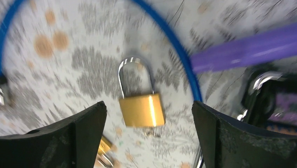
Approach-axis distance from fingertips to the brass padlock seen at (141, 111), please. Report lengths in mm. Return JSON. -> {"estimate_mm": 35}
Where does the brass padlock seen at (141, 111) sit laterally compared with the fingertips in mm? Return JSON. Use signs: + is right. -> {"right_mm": -12}
